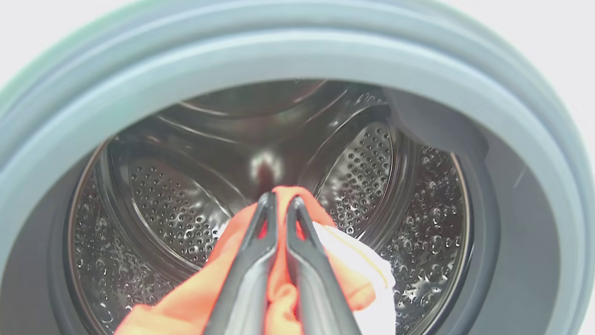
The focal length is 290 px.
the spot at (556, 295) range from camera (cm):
13
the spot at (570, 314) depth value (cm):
13
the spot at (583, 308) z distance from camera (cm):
13
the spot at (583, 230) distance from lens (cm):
12
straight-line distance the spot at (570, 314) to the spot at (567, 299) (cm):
1
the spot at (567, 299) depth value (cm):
12
